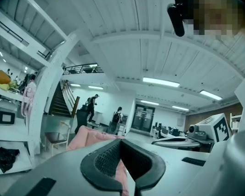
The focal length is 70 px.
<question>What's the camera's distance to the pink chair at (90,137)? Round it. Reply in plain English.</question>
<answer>In camera coordinates, the pink chair at (90,137) has a depth of 74 centimeters.</answer>
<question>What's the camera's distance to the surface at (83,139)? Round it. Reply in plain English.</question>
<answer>In camera coordinates, the surface at (83,139) has a depth of 68 centimeters.</answer>
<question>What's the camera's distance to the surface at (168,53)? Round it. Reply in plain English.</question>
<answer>In camera coordinates, the surface at (168,53) has a depth of 146 centimeters.</answer>
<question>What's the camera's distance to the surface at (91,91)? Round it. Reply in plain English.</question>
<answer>In camera coordinates, the surface at (91,91) has a depth of 474 centimeters.</answer>
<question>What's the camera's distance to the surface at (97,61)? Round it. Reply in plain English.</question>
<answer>In camera coordinates, the surface at (97,61) has a depth of 206 centimeters.</answer>
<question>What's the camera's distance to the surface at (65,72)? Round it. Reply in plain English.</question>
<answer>In camera coordinates, the surface at (65,72) has a depth of 442 centimeters.</answer>
